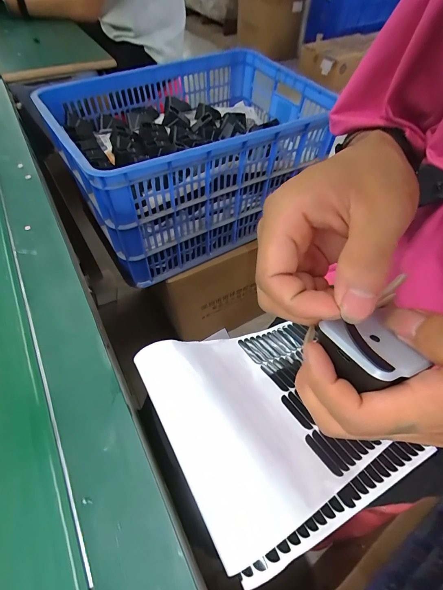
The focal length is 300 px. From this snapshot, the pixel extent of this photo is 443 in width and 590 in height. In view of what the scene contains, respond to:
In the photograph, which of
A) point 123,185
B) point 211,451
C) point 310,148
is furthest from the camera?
point 310,148

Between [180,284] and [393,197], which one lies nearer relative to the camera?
[393,197]

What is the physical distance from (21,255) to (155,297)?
0.716 meters

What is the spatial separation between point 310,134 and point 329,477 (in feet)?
2.185

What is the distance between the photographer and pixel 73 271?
0.329 meters

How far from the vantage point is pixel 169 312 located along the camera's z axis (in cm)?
103.7

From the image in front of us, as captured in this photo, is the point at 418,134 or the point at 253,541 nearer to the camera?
the point at 253,541

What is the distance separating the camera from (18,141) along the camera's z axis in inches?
18.17

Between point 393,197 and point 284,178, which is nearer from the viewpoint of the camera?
point 393,197

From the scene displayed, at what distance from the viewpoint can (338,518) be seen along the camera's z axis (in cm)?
21.3

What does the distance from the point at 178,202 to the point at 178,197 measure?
1.1 centimetres

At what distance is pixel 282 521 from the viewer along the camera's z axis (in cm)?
19.0

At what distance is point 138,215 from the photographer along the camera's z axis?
0.574 m

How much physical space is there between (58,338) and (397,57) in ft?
1.327

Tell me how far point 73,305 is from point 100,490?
17.8cm

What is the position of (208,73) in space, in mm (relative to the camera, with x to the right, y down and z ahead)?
(-36, -594, 797)

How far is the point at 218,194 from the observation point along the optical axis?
638 mm

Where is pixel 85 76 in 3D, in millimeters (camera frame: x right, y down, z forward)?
(-335, -538, 730)

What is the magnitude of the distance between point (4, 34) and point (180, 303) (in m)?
1.140

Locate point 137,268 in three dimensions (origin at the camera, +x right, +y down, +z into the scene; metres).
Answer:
(-0.187, -0.060, 0.662)

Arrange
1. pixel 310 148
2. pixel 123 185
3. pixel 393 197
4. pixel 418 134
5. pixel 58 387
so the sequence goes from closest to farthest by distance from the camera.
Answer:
pixel 393 197
pixel 58 387
pixel 418 134
pixel 123 185
pixel 310 148

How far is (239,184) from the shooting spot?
64.7cm

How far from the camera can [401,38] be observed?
0.253m
